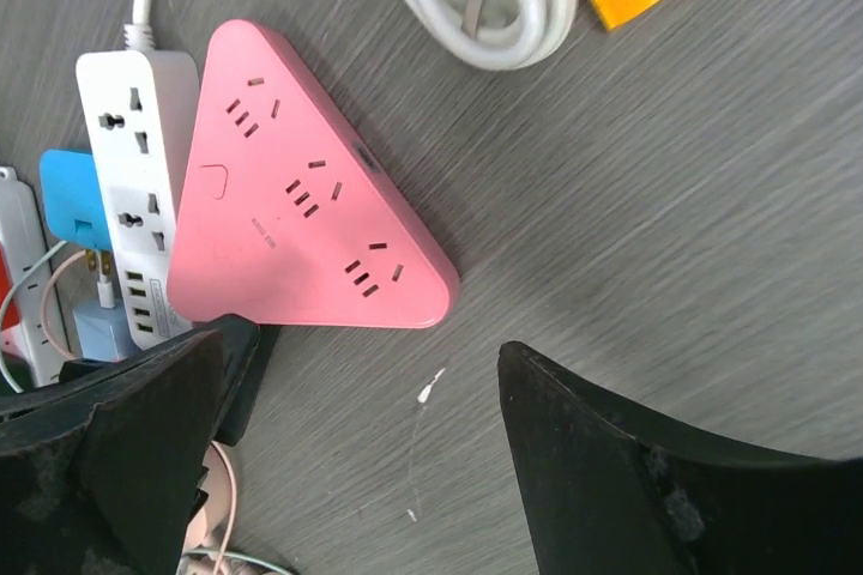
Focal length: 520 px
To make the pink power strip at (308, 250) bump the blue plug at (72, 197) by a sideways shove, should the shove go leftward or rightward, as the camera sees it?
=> leftward
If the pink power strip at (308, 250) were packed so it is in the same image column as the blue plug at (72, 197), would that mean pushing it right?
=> no
